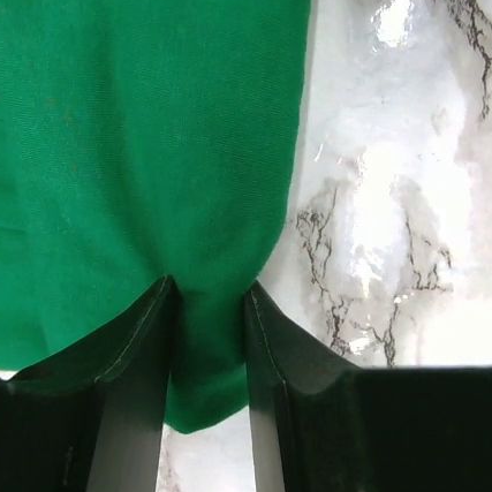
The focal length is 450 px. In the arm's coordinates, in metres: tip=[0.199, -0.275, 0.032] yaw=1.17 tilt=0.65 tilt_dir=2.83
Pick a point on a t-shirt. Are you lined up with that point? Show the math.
T-shirt: pixel (144, 100)
Going straight down, the gripper lands at: (208, 289)
Offset right in the image ≈ -0.018 m
Offset up in the image ≈ 0.060 m
Image right, in the arm's axes = (cos(yaw), sin(yaw)) = (cos(1.17), sin(1.17)) = (0.390, 0.921)
Image up, in the arm's axes = (-sin(yaw), cos(yaw)) = (-0.921, 0.390)
Move = offset right · image right + offset up · image up = -0.018 · (0.390, 0.921) + 0.060 · (-0.921, 0.390) = (-0.062, 0.007) m
New position = tip + move = (0.199, -0.275) + (-0.062, 0.007) = (0.137, -0.268) m
Distance to move = √((-0.062)² + 0.007²) = 0.062 m
Lined up (within 0.02 m)? 0.062 ≥ 0.02, so no
